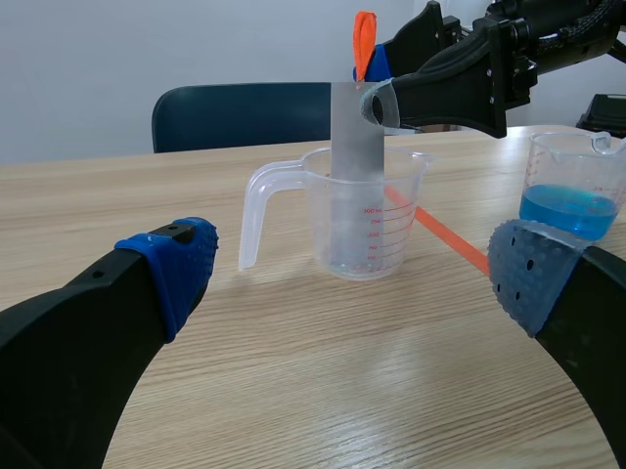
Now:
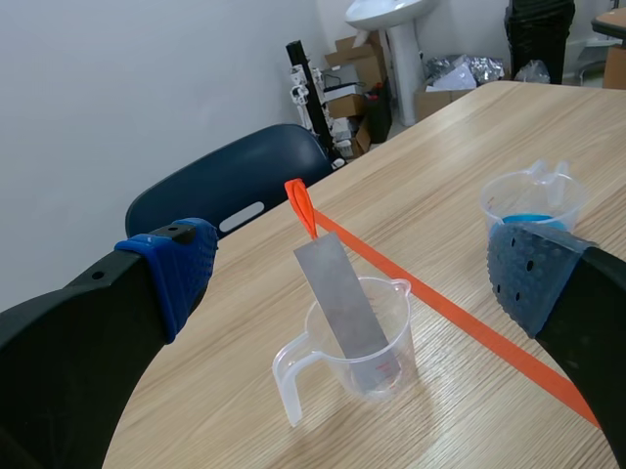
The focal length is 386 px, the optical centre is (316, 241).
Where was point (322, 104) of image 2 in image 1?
hidden
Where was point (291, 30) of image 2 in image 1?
hidden
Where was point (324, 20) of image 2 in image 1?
hidden
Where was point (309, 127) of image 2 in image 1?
hidden
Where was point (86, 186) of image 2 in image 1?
[135, 84]
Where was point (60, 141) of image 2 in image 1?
[130, 32]
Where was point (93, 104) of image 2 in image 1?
[175, 17]
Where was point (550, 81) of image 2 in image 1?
hidden
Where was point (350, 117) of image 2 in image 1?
hidden
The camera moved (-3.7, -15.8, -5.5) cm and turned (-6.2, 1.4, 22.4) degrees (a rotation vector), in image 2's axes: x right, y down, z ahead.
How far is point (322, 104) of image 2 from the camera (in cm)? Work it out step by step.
Same point in image 1: hidden, so can't triangulate
Estimated depth ≈ 214.9 cm
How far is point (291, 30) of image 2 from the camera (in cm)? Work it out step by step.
Same point in image 1: hidden, so can't triangulate
Estimated depth ≈ 194.6 cm
